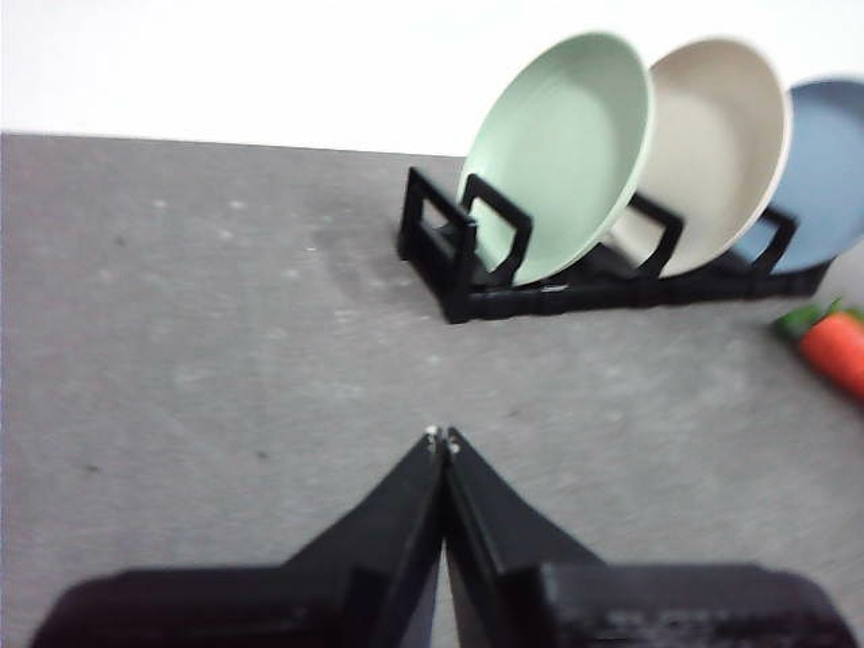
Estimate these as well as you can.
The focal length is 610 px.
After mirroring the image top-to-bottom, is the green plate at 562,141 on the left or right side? right
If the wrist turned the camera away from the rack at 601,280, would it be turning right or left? left
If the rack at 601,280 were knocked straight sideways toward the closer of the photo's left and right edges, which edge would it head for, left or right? right
